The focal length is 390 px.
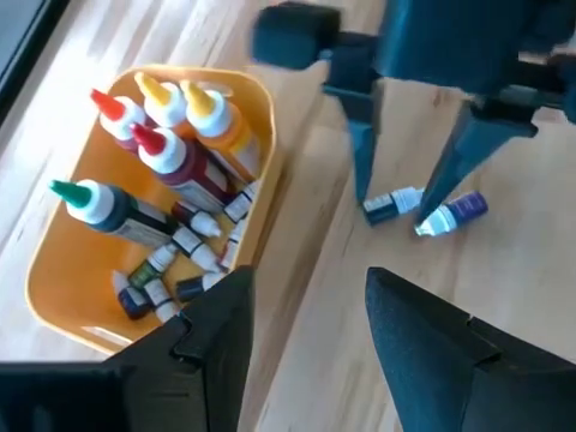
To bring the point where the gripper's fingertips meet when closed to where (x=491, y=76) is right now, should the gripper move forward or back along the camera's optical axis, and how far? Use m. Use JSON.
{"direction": "forward", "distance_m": 0.023}

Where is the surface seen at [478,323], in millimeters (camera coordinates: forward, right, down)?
(73, 36, 20)

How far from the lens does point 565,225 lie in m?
0.266

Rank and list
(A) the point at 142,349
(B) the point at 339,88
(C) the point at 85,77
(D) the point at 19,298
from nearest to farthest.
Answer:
(A) the point at 142,349, (B) the point at 339,88, (D) the point at 19,298, (C) the point at 85,77

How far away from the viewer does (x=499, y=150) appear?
292 mm

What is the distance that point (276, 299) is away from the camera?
302mm

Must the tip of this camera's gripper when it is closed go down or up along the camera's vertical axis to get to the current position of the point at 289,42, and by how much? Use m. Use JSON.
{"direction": "up", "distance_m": 0.105}

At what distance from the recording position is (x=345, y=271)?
0.968 ft

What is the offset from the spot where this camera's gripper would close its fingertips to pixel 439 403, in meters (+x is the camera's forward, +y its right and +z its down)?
(-0.040, 0.019, 0.014)

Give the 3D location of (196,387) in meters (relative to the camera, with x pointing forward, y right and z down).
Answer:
(0.053, -0.013, 0.024)

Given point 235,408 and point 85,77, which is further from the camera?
point 85,77

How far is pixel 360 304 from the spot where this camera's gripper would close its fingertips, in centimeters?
18.6

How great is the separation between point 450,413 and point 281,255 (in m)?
0.248

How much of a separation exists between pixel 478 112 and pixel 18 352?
415 millimetres

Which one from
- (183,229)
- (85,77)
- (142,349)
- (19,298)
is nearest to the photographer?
(142,349)

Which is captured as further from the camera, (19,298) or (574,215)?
(19,298)

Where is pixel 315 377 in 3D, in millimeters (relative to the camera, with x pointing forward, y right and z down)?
(278, 19, 116)

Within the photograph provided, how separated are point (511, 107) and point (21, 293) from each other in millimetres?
428

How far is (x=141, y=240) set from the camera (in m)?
0.304

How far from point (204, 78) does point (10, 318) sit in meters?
0.296

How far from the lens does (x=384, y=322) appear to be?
0.092 metres

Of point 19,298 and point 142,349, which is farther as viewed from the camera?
point 19,298

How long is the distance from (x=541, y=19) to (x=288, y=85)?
256 mm

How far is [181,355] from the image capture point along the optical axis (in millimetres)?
58

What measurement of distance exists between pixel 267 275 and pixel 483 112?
19.2 cm

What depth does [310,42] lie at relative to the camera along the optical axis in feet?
0.613

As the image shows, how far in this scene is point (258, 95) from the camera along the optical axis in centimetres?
27.3
